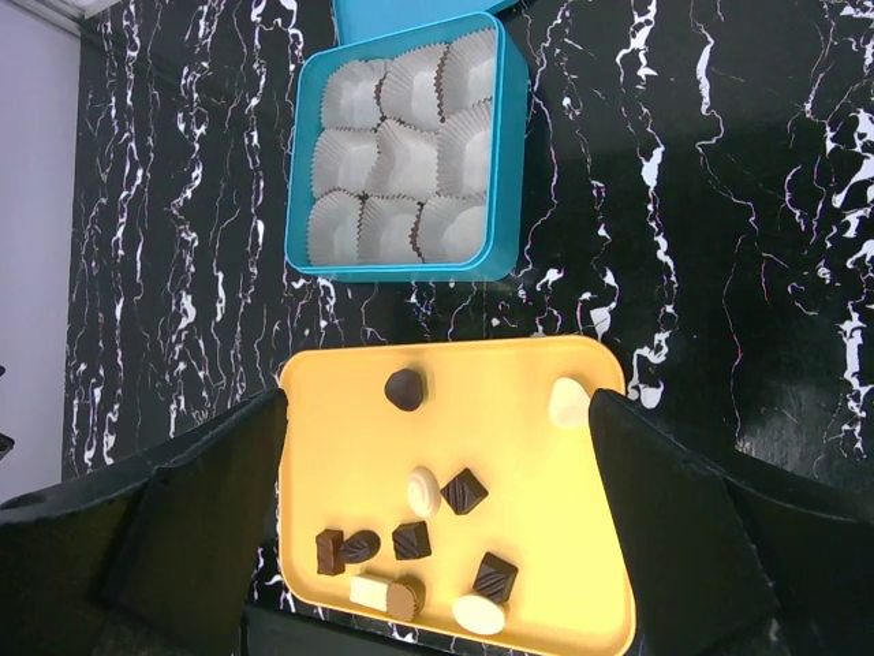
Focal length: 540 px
### Before I do anything, I need to know how wide the chocolate at pixel (462,492) is. I need it in mm. Number only.
28

### How far is the orange tray at pixel (353,447) located from the chocolate at pixel (462,492) in mm? Number only.
114

### Of the two, the chocolate at pixel (462,492) and the teal tin, which is closest to the camera?
chocolate

### Give me the depth of the orange tray. I need it in mm. Number only.
464

